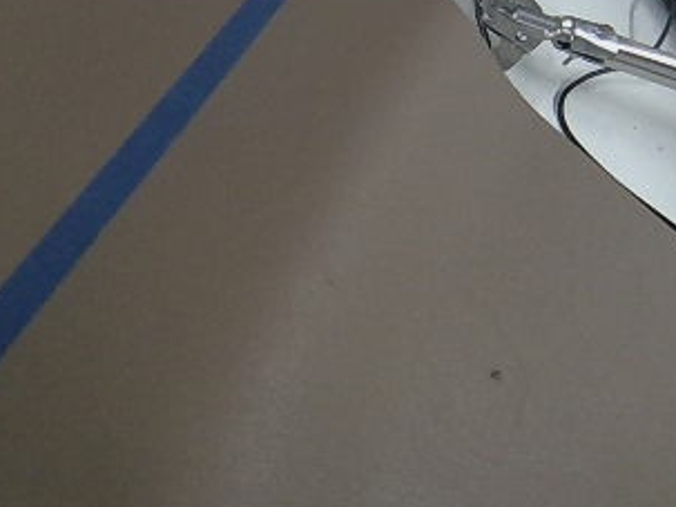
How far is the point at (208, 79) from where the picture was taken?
11.8 inches

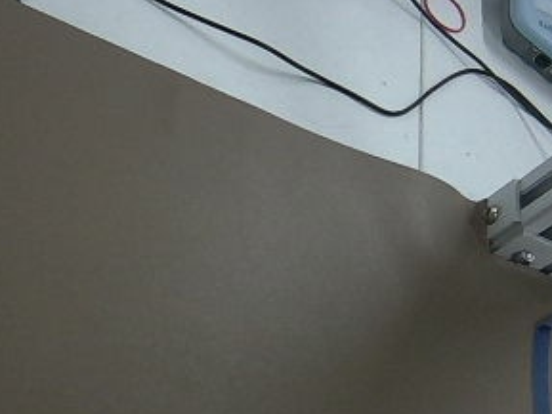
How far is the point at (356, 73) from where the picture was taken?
25.1 inches

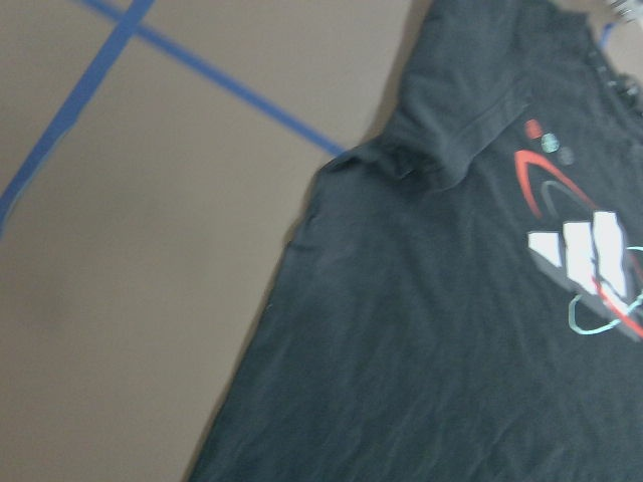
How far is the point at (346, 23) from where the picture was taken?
12.7 inches

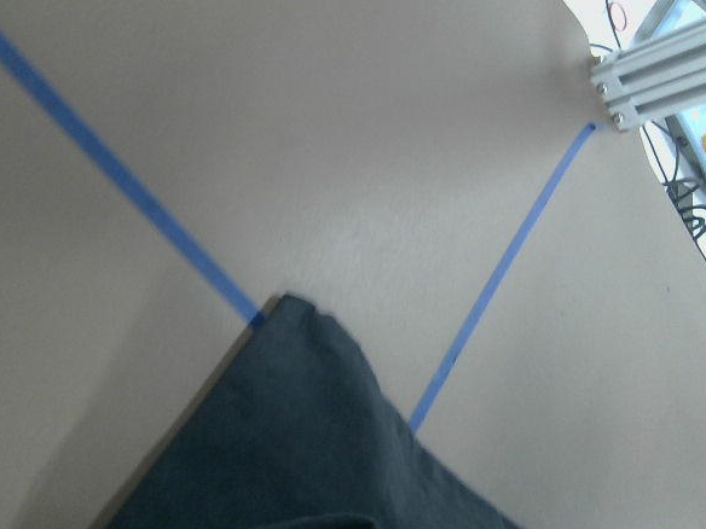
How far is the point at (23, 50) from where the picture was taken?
9.9 inches

